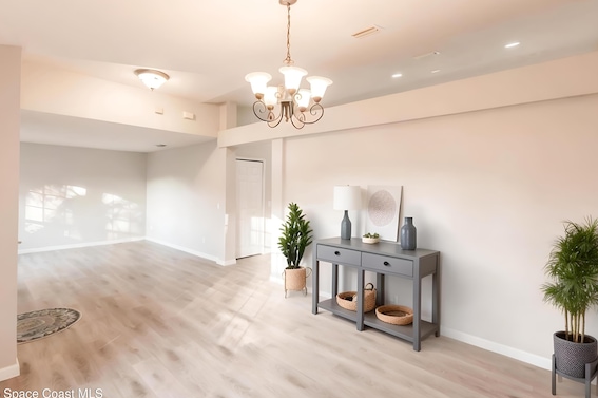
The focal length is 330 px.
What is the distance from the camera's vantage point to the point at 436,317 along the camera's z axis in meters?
3.37

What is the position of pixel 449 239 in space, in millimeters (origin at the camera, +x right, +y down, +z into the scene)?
(1531, 404, 3338)

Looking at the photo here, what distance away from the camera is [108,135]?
590 cm

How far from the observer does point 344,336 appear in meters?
3.35

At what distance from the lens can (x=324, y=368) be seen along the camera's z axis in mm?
2752

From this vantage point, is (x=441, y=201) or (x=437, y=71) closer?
(x=441, y=201)

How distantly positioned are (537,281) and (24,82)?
587cm

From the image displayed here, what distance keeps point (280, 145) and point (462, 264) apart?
2997mm

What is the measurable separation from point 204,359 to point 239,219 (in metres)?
3.97

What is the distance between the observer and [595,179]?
8.34ft

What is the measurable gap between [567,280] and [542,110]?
141 centimetres

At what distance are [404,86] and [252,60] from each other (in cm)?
246

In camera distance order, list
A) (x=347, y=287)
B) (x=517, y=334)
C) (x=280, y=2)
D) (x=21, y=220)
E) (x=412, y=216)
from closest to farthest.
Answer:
(x=280, y=2), (x=517, y=334), (x=412, y=216), (x=347, y=287), (x=21, y=220)

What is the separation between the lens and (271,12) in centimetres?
253

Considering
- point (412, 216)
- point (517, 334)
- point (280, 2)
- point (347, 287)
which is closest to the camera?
point (280, 2)

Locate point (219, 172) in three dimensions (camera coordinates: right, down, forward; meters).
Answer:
(-1.53, -0.52, 6.34)

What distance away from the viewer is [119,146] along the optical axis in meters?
7.41

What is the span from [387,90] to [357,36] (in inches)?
85.8

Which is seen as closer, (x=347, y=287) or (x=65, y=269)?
(x=347, y=287)

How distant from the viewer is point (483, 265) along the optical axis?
123 inches

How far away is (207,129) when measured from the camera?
6.05m

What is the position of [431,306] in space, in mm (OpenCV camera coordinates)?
(1389, 1121, 3461)

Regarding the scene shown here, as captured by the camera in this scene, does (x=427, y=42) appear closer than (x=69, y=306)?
Yes
